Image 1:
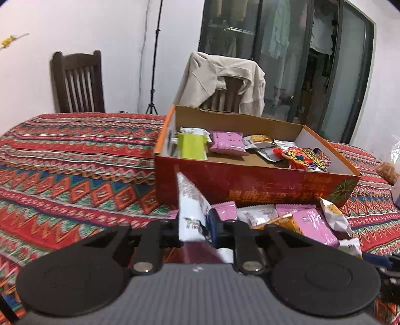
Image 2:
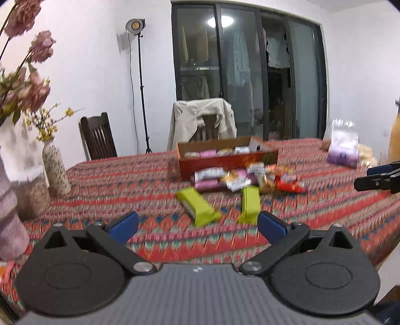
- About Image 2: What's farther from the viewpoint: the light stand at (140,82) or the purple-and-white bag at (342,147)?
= light stand
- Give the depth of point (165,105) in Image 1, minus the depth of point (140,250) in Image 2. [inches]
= 54
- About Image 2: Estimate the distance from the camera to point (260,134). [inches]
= 96
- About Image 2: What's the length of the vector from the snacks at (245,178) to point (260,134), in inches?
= 84
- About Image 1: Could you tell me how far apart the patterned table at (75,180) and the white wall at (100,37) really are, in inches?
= 38
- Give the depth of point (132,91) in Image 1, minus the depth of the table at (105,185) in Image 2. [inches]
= 33
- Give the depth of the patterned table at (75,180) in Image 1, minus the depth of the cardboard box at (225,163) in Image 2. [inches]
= -13
